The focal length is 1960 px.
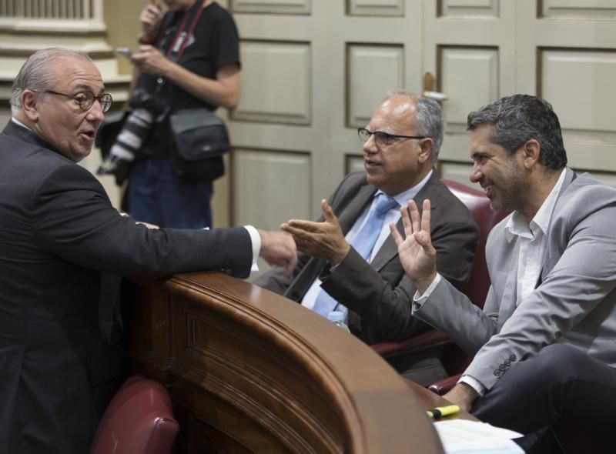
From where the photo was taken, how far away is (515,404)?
14.0 feet

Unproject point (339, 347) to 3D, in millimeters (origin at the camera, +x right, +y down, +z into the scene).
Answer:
(57, 220, 3571)

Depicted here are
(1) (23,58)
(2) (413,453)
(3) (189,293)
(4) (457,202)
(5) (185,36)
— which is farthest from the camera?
(1) (23,58)

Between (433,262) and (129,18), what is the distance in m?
5.38

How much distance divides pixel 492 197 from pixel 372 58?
4.06 meters

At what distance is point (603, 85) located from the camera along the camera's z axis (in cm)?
784

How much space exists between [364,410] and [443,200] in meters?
2.85

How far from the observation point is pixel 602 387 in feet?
13.9

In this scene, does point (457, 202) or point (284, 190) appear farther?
point (284, 190)

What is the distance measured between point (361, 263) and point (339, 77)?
394cm

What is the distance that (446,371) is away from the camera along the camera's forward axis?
19.0 feet

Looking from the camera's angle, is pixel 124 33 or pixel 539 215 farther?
pixel 124 33

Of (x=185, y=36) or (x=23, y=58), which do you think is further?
(x=23, y=58)

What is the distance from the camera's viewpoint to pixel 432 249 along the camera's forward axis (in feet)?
16.0

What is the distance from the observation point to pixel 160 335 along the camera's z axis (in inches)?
189

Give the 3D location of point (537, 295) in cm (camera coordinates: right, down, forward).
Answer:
(53, 16, 457)

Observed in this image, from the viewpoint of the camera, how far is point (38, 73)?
15.8 feet

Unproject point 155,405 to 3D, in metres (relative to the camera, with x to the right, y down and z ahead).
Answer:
(-0.35, 0.41, 4.46)

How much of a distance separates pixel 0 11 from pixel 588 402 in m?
6.16

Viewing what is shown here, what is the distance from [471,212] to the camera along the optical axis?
5.87 meters

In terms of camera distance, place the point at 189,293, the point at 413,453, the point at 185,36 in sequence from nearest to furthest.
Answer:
the point at 413,453, the point at 189,293, the point at 185,36

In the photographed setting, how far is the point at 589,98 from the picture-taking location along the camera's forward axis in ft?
26.0

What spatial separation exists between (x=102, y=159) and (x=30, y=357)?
15.5 ft
